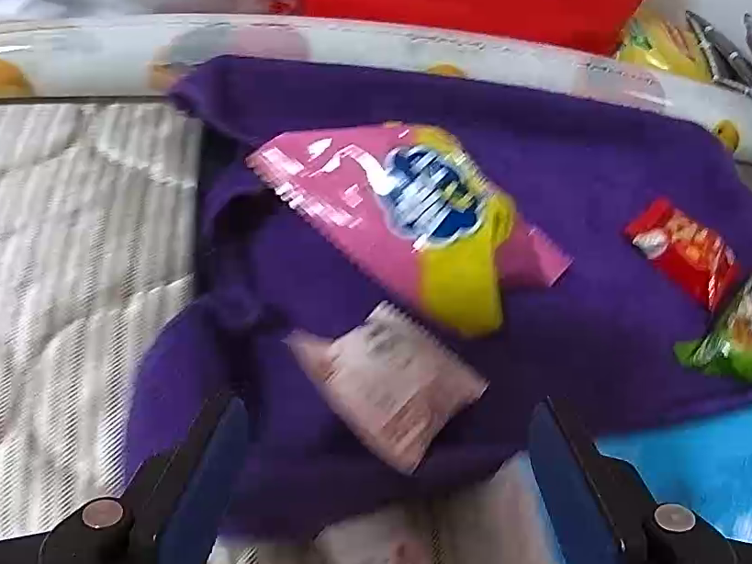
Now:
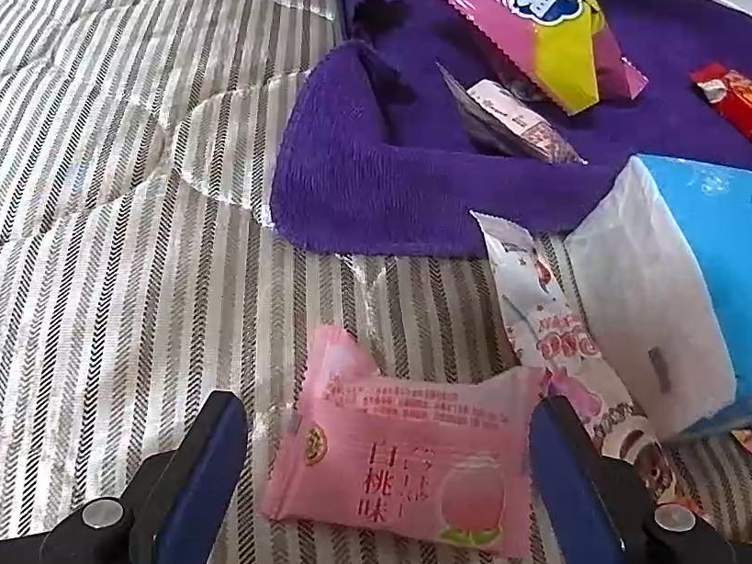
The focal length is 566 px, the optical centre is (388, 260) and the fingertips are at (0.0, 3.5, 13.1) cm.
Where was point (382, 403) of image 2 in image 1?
out of view
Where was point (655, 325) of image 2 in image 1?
out of view
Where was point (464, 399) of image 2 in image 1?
out of view
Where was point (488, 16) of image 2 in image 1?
[365, 238]
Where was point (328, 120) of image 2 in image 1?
[173, 399]
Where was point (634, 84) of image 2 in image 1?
[553, 270]
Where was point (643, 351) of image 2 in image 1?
out of view
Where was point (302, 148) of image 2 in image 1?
[148, 427]
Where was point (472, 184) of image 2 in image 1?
[328, 489]
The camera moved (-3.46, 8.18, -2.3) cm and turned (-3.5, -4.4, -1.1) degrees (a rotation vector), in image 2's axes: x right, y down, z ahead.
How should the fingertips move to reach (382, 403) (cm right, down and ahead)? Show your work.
Same point in image 1: out of view, so can't triangulate
Depth ≈ 13.9 cm
Right of the camera = (x - centre x) * depth / focal length = (382 - 388) * 13.9 / 566 = -0.1 cm
Down from the camera = (y - centre y) * depth / focal length = (403 - 260) * 13.9 / 566 = 3.5 cm
Offset = (right, down, depth) - fingertips = (-0.1, 3.5, 13.9) - (0.0, 3.5, 13.1) = (-0.1, 0.0, 0.8) cm
Is that point where the fingertips would close? maybe
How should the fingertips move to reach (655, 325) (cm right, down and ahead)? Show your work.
Same point in image 1: out of view, so can't triangulate
Depth ≈ 15.9 cm
Right of the camera ≈ 8.2 cm
Down from the camera ≈ 2.0 cm
Offset = (right, down, depth) - fingertips = (8.2, 2.0, 15.9) - (0.0, 3.5, 13.1) = (8.2, -1.5, 2.8) cm
Is that point where the fingertips would close? no
